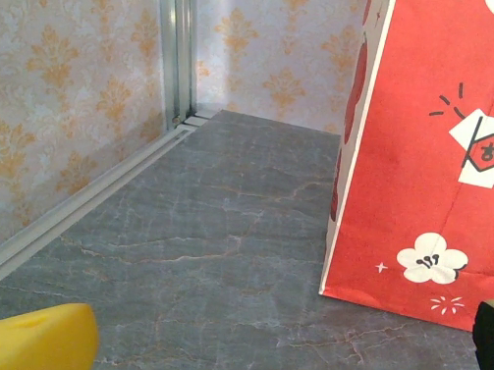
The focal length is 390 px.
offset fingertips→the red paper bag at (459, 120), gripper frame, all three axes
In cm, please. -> 8.2 cm to the right; 1.9 cm up; 10.4 cm forward
